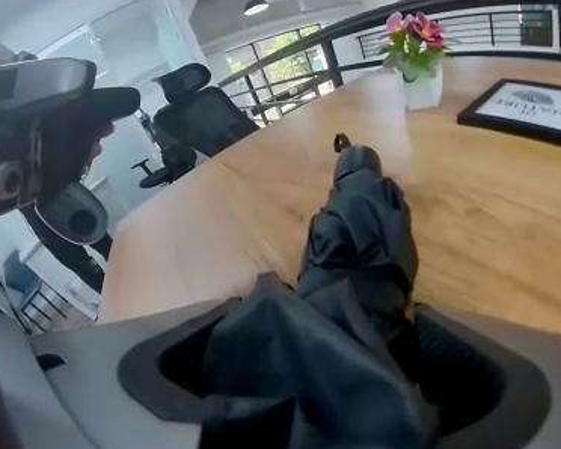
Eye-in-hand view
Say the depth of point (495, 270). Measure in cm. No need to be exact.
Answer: 10
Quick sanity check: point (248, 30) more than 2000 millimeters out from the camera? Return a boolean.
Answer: True
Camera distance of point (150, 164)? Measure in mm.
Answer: 2598
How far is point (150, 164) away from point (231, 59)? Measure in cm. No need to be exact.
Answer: 335
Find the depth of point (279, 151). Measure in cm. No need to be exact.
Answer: 37
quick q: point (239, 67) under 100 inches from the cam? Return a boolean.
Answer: False
